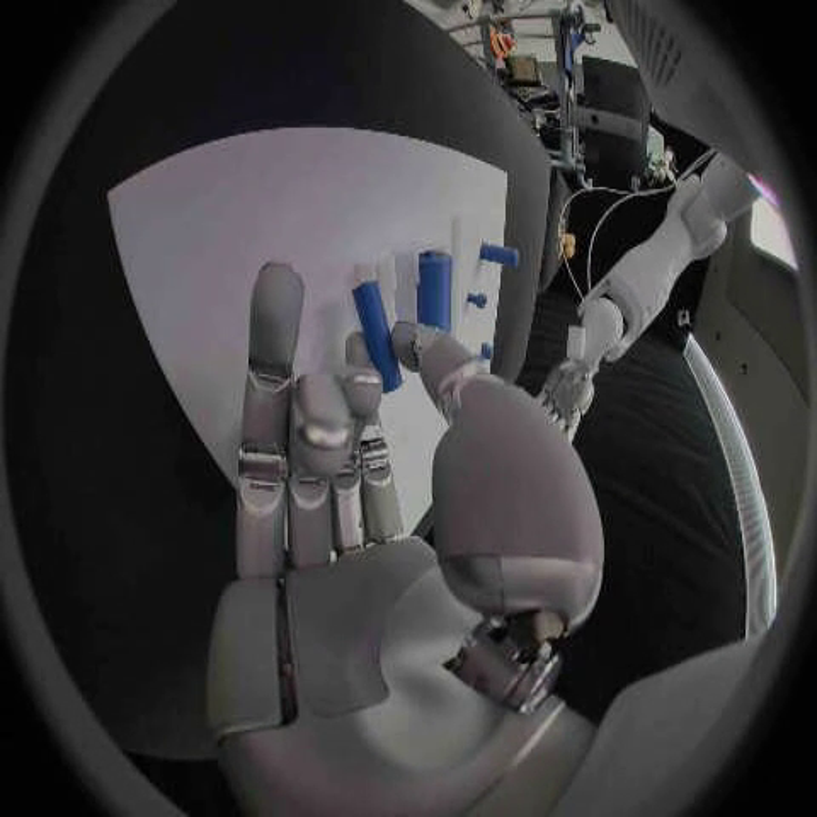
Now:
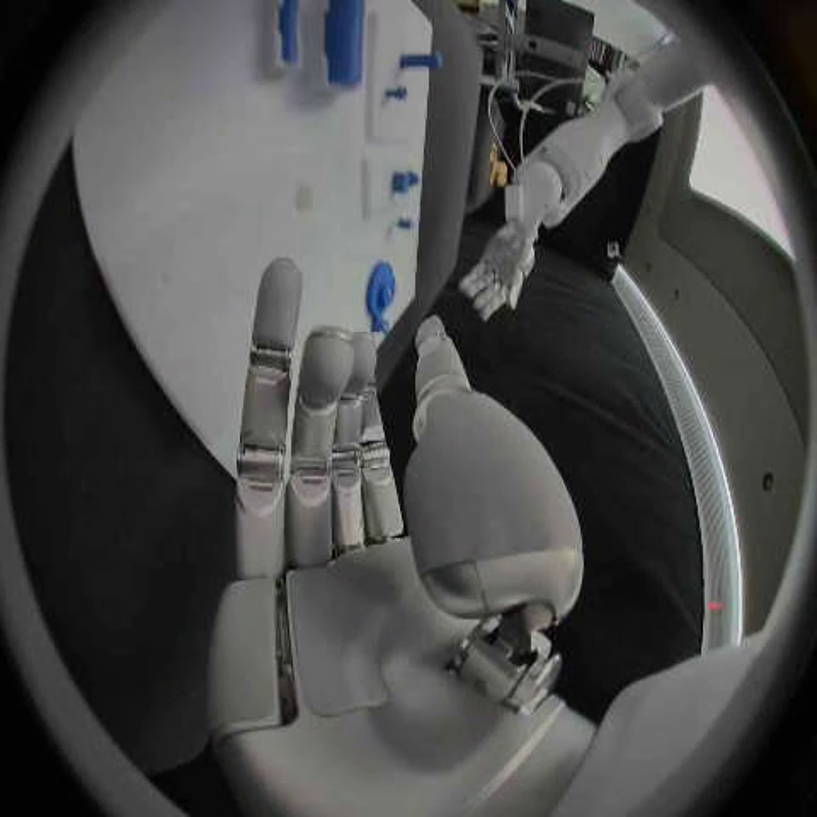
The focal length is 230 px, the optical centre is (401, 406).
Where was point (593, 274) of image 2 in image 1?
[664, 345]
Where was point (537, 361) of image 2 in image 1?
[601, 457]
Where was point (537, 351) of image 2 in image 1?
[602, 445]
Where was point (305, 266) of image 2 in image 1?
[399, 477]
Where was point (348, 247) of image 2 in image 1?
[431, 443]
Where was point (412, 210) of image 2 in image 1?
[487, 369]
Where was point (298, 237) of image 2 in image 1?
[396, 463]
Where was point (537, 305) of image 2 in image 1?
[605, 391]
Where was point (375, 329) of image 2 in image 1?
hidden
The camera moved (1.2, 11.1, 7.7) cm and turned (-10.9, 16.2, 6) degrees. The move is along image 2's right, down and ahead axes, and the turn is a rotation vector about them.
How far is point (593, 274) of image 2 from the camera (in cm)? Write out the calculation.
Match in image 1: (664, 345)
Lens distortion: too large to triangulate
Estimated depth ≈ 210.0 cm
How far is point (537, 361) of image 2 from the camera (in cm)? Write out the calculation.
Match in image 1: (601, 457)
Lens distortion: too large to triangulate
Estimated depth ≈ 111.4 cm
